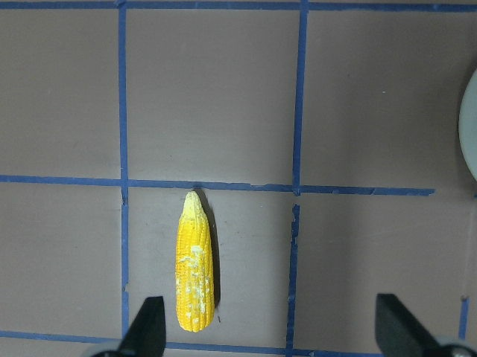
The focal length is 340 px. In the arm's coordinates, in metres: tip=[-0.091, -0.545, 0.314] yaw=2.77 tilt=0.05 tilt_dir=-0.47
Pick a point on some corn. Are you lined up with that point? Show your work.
Corn: at (194, 271)
Going straight down, the gripper lands at: (262, 197)
Offset right in the image ~ -0.090 m
Offset up in the image ~ -0.092 m
Image right, in the arm's axes = (cos(yaw), sin(yaw)) = (cos(2.77), sin(2.77)) = (-0.932, 0.363)
Image up, in the arm's axes = (-sin(yaw), cos(yaw)) = (-0.363, -0.932)
Move = offset right * image right + offset up * image up = -0.090 * (-0.932, 0.363) + (-0.092) * (-0.363, -0.932) = (0.117, 0.053) m
New position = tip + move = (-0.091, -0.545) + (0.117, 0.053) = (0.026, -0.492) m
Length of the move = sqrt(0.117**2 + 0.053**2) = 0.128 m
Lined up (within 0.02 m)? 0.128 >= 0.02, so no
